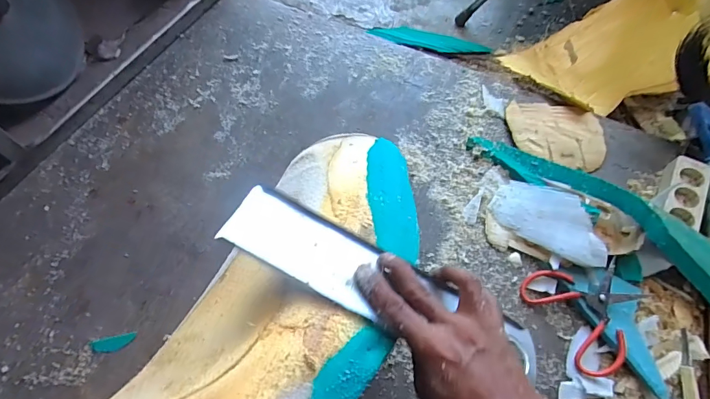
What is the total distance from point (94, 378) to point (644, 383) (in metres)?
0.755

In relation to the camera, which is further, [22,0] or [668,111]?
[668,111]

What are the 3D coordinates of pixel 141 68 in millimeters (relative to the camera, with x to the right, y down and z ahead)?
(-447, -275, 851)

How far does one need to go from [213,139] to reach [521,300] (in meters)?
0.607

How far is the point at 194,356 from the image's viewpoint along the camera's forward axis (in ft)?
1.211

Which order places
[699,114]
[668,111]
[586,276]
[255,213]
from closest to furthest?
[255,213] → [586,276] → [699,114] → [668,111]

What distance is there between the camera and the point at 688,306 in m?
0.592

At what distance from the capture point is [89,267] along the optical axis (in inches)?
25.66

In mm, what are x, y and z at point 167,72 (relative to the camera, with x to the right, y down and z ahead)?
(-397, -269, 859)

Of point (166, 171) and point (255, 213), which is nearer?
point (255, 213)

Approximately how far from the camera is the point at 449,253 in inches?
25.81

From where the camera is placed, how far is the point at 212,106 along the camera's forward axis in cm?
81.5

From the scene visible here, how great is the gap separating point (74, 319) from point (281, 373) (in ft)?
1.626

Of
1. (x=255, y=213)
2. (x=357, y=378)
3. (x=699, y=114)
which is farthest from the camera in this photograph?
(x=699, y=114)

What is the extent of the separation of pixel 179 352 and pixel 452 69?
2.373 feet

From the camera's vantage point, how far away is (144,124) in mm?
792

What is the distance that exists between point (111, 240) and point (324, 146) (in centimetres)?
40.3

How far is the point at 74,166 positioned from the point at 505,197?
30.55 inches

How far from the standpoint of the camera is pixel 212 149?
2.490ft

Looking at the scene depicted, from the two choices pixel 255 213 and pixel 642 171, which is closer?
pixel 255 213

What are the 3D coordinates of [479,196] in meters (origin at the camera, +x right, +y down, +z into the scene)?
(0.214, -0.005, 0.700)

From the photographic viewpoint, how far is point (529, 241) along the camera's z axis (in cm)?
64.8

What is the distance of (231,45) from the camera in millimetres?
898
